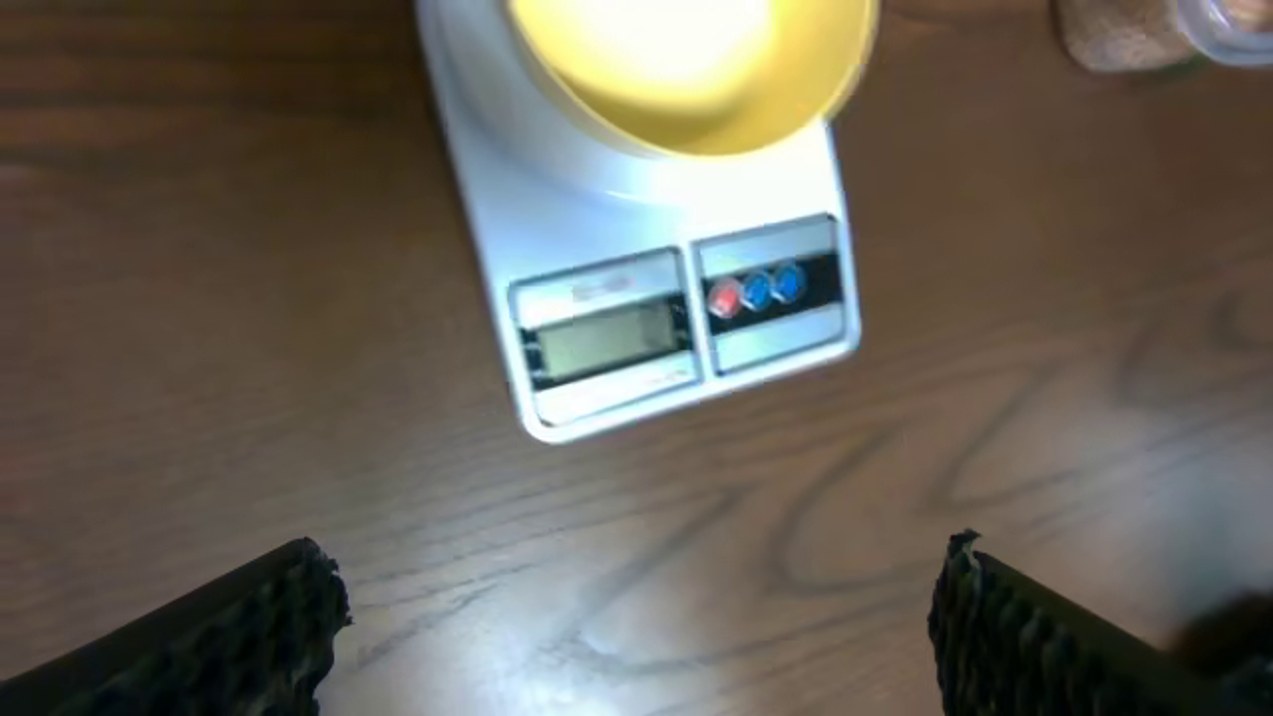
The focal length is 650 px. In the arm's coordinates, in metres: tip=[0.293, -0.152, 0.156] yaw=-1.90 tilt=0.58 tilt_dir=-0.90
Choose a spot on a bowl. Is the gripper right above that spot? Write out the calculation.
Bowl: at (687, 70)
Spot straight below the gripper: (497, 453)
Offset right in the picture ≈ 0.057 m
Offset up in the picture ≈ 0.139 m
Picture right, in the arm's axes = (cos(yaw), sin(yaw)) = (cos(-1.90), sin(-1.90)) = (-0.323, -0.946)
Picture up, in the arm's axes = (-sin(yaw), cos(yaw)) = (0.946, -0.323)
Move = offset right × picture right + offset up × picture up = 0.057 × (-0.323, -0.946) + 0.139 × (0.946, -0.323) = (0.113, -0.099) m
Target = tip + move = (0.293, -0.152) + (0.113, -0.099) = (0.406, -0.251) m
Distance to move = √(0.113² + (-0.099)²) = 0.150 m
Lined up (within 0.02 m)? 0.150 ≥ 0.02, so no
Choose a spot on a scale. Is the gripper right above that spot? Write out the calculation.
Scale: at (677, 341)
Spot straight below the gripper: (497, 453)
Offset right in the picture ≈ 0.066 m
Offset up in the picture ≈ 0.045 m
Picture right, in the arm's axes = (cos(yaw), sin(yaw)) = (cos(-1.90), sin(-1.90)) = (-0.323, -0.946)
Picture up, in the arm's axes = (-sin(yaw), cos(yaw)) = (0.946, -0.323)
Move = offset right × picture right + offset up × picture up = 0.066 × (-0.323, -0.946) + 0.045 × (0.946, -0.323) = (0.021, -0.077) m
Target = tip + move = (0.293, -0.152) + (0.021, -0.077) = (0.314, -0.229) m
Distance to move = √(0.021² + (-0.077)²) = 0.080 m
Lined up (within 0.02 m)? 0.080 ≥ 0.02, so no
